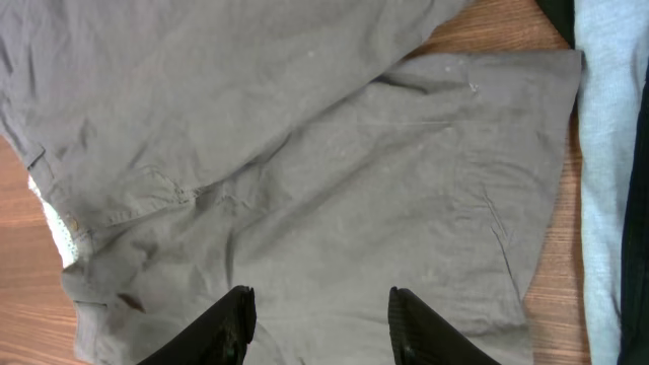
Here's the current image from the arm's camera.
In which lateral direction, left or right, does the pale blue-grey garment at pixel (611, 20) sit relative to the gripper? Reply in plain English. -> For the pale blue-grey garment, it's right.
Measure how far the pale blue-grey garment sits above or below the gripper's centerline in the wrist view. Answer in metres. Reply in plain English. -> 0.077m up in the tool frame.
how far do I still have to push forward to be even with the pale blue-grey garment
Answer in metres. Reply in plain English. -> Close to 0.121m.
